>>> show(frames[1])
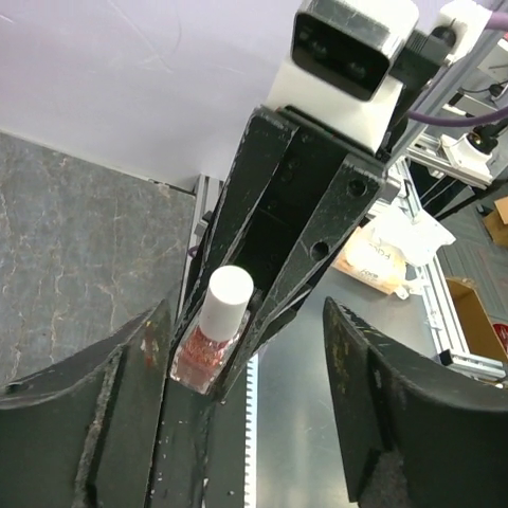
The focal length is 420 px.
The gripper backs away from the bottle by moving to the right.
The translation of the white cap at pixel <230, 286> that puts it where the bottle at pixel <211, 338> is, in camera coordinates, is 0.8 centimeters left, 2.1 centimeters down and 1.7 centimeters forward.
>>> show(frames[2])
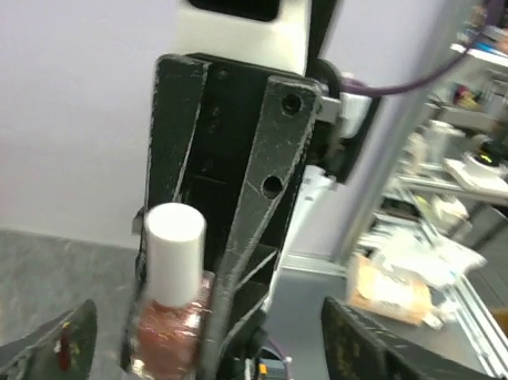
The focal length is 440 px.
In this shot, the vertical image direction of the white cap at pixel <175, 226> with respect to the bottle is up.
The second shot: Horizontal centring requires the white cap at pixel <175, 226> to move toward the right.
